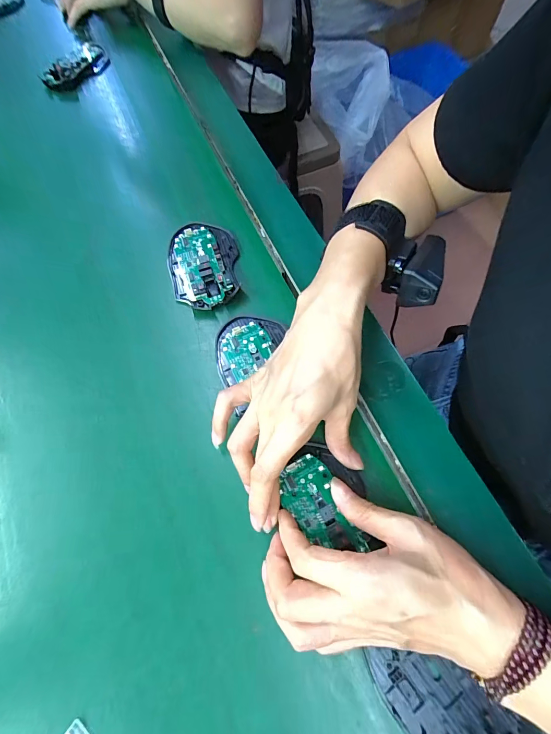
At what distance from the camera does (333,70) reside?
1.182 metres

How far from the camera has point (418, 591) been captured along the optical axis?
18.2 centimetres

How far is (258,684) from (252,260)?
0.358 m

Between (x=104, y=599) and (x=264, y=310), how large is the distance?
271mm

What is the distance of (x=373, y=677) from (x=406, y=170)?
378 millimetres

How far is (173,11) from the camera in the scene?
50.6 cm

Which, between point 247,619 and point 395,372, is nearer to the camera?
point 247,619

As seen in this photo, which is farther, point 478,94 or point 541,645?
point 478,94

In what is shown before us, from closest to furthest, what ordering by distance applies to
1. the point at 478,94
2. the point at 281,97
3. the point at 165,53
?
1. the point at 478,94
2. the point at 165,53
3. the point at 281,97

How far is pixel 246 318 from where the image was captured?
0.321 meters

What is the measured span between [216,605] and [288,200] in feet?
1.326

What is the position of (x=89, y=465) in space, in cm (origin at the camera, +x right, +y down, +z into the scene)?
(-15.9, 8.4, 28.2)

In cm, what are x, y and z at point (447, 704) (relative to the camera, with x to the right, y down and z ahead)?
(11.2, 21.8, 21.4)

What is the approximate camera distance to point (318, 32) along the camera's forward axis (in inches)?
57.13

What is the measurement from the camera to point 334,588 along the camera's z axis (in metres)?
0.196

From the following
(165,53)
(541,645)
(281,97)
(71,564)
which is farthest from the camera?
(281,97)

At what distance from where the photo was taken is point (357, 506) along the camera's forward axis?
233 mm

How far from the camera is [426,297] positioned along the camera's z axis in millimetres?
259

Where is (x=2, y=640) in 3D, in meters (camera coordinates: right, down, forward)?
(-0.196, 0.197, 0.238)

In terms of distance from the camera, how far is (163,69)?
497 millimetres

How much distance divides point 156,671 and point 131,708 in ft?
0.082

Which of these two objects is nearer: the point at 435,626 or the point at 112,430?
the point at 435,626

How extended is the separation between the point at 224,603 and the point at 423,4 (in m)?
2.214
